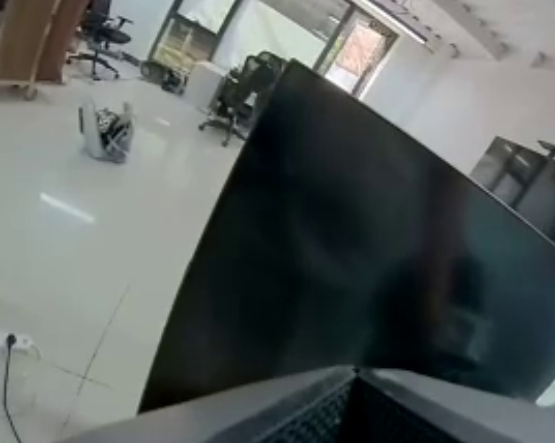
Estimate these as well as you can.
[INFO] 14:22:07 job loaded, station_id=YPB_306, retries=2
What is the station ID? The station ID is YPB_306.
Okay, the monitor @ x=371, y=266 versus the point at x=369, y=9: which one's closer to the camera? the monitor @ x=371, y=266
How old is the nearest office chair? I can't tell its age from the photo.
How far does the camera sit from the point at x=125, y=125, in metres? 2.16 m
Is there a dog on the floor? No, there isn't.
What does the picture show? A tilted view of a bright room with a glossy pale floor, a large dark screen in front, and black office chairs near the windows.
